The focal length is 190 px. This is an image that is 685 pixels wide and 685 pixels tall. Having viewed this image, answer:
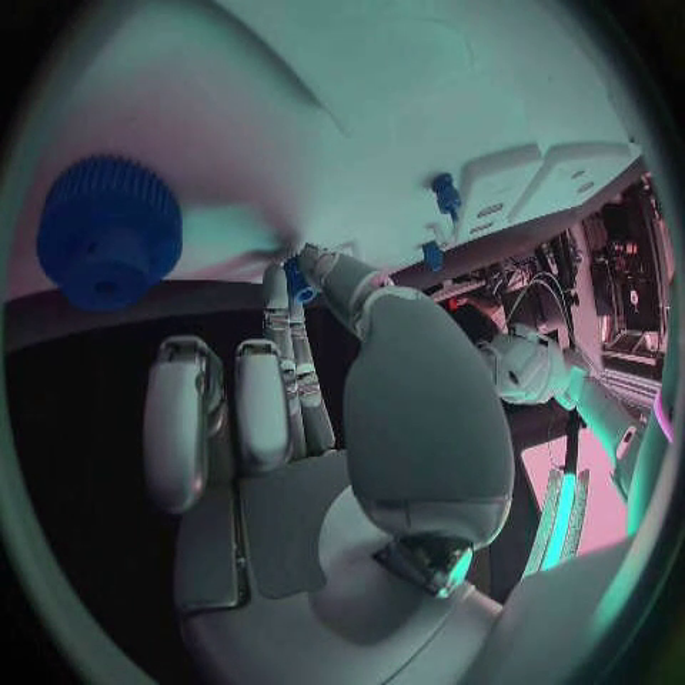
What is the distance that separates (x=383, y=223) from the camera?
124mm

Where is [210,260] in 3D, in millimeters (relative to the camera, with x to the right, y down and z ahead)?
(-76, -39, 96)

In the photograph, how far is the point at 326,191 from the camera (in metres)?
0.081

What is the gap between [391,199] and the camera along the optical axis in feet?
0.324

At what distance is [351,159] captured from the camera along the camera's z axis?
66 millimetres

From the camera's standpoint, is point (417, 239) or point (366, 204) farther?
point (417, 239)

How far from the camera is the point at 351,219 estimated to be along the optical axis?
4.34 inches

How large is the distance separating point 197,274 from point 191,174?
7.1cm

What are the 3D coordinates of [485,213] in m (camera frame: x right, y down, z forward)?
(0.124, -0.086, 0.119)

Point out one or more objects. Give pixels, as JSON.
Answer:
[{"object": "blue gear", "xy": [107, 233]}]

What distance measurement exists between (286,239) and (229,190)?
50 mm

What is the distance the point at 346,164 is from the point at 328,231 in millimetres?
49

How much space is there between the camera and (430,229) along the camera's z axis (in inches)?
5.89

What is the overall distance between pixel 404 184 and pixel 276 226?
72 mm

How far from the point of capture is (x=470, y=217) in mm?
122

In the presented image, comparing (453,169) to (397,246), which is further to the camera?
(397,246)

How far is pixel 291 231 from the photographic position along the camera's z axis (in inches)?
4.09

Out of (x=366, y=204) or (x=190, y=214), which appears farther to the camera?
(x=366, y=204)
